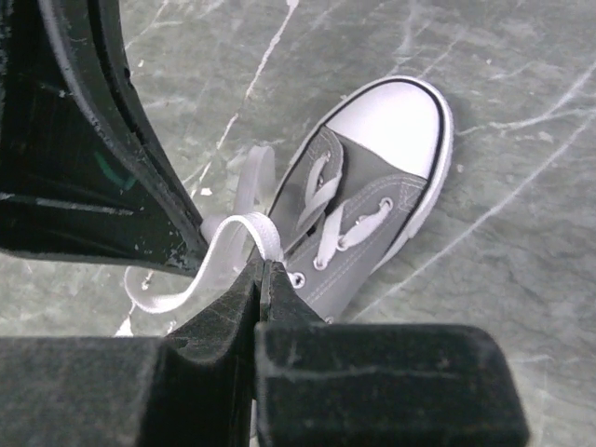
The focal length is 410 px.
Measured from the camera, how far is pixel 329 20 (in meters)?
0.30

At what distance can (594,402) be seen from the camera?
233 millimetres

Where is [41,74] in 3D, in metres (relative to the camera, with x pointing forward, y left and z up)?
(0.116, 0.077, 0.045)

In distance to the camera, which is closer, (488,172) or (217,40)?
(488,172)

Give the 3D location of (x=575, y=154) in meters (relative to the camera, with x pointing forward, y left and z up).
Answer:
(0.253, -0.170, 0.043)

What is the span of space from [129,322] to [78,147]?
0.661 ft

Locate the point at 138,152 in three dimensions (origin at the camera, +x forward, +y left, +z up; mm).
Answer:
(136, 55, 24)

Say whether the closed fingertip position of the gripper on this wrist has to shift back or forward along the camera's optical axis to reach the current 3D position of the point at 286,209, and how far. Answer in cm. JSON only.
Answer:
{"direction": "forward", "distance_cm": 10.1}

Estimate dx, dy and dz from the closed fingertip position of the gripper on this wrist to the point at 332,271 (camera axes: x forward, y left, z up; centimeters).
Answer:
(7.1, -3.0, -0.8)

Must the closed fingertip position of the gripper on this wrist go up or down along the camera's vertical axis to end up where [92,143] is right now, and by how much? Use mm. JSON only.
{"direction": "up", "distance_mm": 45}

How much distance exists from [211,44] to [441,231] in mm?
225

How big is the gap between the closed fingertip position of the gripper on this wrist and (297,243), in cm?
7.3

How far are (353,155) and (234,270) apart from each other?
10.8 centimetres

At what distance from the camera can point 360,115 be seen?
24.0 cm

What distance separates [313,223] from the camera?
0.22 meters

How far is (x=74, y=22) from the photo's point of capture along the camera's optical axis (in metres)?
0.11

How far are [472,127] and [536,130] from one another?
0.04m

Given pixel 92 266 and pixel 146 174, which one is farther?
pixel 92 266

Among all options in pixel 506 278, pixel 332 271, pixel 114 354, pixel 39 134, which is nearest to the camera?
pixel 114 354

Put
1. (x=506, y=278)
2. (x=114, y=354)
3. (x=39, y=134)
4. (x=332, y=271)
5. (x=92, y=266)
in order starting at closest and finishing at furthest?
1. (x=114, y=354)
2. (x=39, y=134)
3. (x=332, y=271)
4. (x=506, y=278)
5. (x=92, y=266)

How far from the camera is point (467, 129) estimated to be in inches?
10.56

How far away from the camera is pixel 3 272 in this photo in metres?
0.33

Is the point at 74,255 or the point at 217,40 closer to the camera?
the point at 74,255

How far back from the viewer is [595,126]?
25.3 cm

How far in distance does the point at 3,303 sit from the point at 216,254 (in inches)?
10.90

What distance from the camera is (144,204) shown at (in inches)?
5.78

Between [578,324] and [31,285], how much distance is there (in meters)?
0.39
